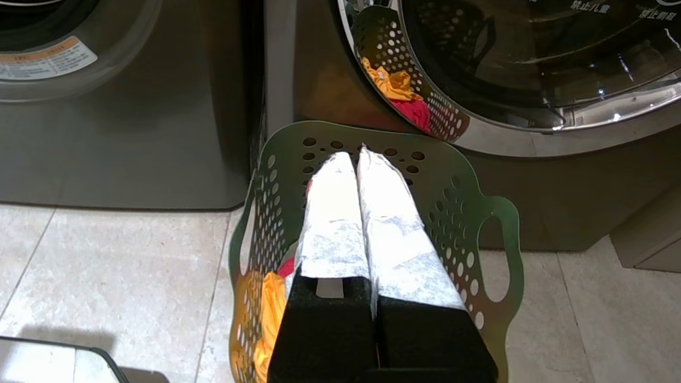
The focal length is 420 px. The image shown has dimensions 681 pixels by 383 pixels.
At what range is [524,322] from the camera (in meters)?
0.802

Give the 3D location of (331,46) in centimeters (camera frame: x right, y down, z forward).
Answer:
(-1.2, -17.2, 49.6)

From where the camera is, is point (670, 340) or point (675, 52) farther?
point (670, 340)

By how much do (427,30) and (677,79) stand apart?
311 mm

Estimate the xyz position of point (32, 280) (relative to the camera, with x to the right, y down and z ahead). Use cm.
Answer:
(-54.1, 15.7, 71.7)

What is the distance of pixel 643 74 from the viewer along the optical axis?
0.512 meters

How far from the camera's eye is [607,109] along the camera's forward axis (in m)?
0.549

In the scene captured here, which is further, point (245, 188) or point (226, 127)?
point (245, 188)

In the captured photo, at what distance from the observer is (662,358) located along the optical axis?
801mm

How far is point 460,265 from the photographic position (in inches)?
22.40

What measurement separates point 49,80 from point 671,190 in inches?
40.68

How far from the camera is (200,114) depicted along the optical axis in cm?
62.2

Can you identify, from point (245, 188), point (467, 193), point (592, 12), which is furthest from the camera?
point (245, 188)

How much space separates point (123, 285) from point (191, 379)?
0.693 feet

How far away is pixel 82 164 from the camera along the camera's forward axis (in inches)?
27.17

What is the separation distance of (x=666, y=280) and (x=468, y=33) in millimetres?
766

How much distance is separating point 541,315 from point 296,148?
566mm

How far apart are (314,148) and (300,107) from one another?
6.9 centimetres

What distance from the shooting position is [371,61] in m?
0.499

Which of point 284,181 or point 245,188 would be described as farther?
point 245,188

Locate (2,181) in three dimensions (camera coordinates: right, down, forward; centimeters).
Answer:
(-60.1, -1.7, 72.1)

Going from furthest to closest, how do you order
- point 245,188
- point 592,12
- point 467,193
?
point 245,188 → point 467,193 → point 592,12

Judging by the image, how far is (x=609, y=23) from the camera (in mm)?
462
